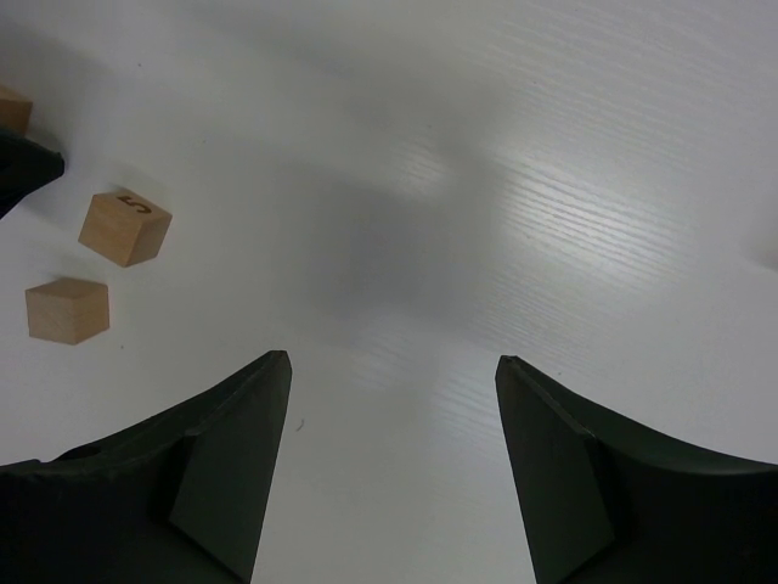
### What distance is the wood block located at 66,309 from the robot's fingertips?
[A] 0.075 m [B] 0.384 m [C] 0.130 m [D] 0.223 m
D

